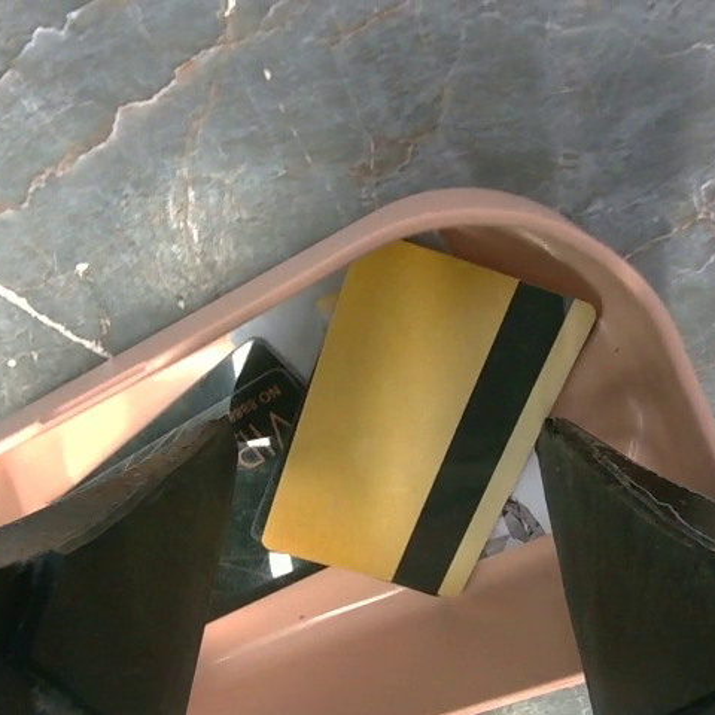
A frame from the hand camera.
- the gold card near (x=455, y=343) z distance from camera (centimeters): 14
